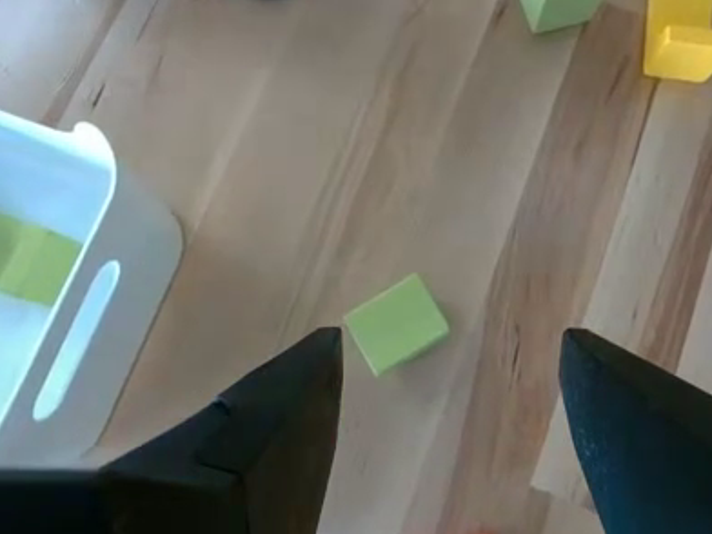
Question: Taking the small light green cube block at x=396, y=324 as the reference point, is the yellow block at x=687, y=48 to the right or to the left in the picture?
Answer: Right

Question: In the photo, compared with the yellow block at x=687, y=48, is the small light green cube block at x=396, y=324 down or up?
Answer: Down

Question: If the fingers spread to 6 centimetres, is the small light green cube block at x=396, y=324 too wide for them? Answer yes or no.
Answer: No

